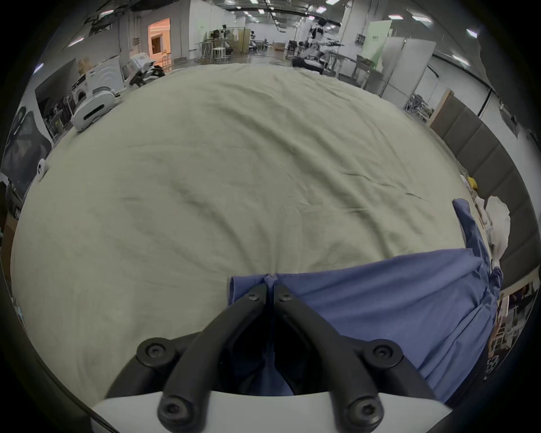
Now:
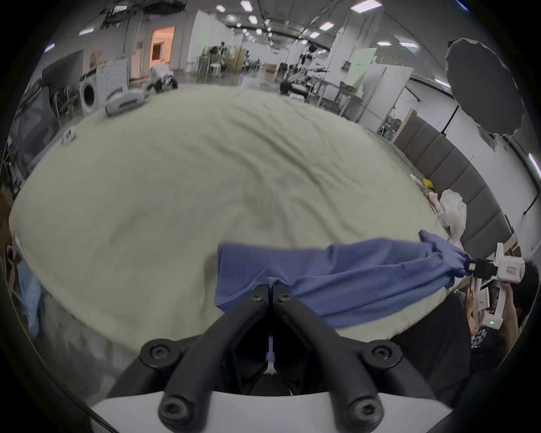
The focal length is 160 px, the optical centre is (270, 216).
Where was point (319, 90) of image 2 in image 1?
[335, 65]
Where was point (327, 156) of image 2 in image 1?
[393, 170]
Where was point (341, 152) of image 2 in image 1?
[402, 155]
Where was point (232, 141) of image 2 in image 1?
[213, 160]
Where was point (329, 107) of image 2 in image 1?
[347, 83]
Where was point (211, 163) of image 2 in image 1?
[158, 246]
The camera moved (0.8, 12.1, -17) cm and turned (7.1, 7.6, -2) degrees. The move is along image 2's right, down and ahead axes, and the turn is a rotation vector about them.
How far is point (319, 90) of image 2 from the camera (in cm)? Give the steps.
Match in image 1: (335, 65)
Lens distortion: too large to triangulate
Estimated depth ≈ 319.4 cm
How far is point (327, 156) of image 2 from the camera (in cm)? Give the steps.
Match in image 1: (393, 170)
Lens distortion: too large to triangulate
Estimated depth ≈ 38.4 cm
